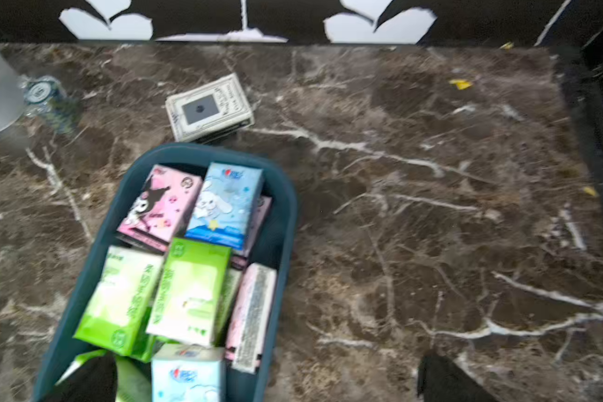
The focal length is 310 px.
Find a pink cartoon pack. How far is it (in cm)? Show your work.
Location: (155, 218)
Edges: (140, 246), (183, 172)
Apparent span = √((183 - 140)² + (246 - 172)²) = 86 px
True span ≈ 7.3 cm
Depth = focal length × true span / apparent span = 310 × 7.3 / 86 = 26.3 cm
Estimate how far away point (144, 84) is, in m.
0.421
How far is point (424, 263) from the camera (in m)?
0.307
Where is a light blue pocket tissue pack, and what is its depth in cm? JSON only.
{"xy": [186, 368], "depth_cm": 23.6}
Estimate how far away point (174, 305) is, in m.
0.247
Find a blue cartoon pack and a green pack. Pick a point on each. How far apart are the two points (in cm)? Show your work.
Blue cartoon pack: pixel (226, 202), depth ≈ 27.8 cm
Green pack: pixel (118, 306), depth ≈ 24.9 cm
Gap across the image ≈ 11.3 cm
Depth gap = 27.8 - 24.9 = 2.9 cm
Total distance = √(gap across the image² + depth gap²) = √(11.3² + 2.9²) = 11.7 cm
